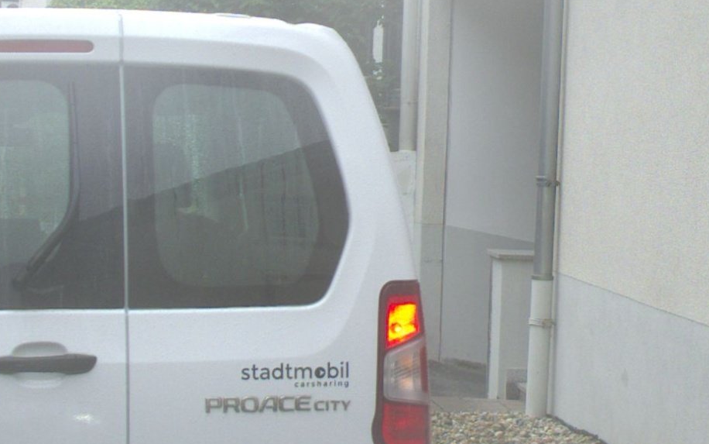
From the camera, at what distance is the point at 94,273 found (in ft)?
18.9

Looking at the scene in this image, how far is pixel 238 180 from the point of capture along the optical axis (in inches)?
232

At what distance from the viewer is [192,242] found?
5.82m

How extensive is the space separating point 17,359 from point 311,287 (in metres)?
0.67

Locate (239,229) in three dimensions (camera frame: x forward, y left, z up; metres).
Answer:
(5.91, 0.26, -0.02)

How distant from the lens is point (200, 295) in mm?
5927

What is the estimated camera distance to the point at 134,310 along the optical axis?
574 cm

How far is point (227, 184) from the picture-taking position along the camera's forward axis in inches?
231

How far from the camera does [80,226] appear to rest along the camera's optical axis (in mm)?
5766

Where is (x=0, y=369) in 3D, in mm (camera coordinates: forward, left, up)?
(5715, 763, -315)

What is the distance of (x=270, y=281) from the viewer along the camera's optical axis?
19.2 feet

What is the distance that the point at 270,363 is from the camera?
581 cm

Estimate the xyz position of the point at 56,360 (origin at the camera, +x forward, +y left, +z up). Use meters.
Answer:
(5.76, 0.65, -0.30)

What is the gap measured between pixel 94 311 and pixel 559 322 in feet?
27.3
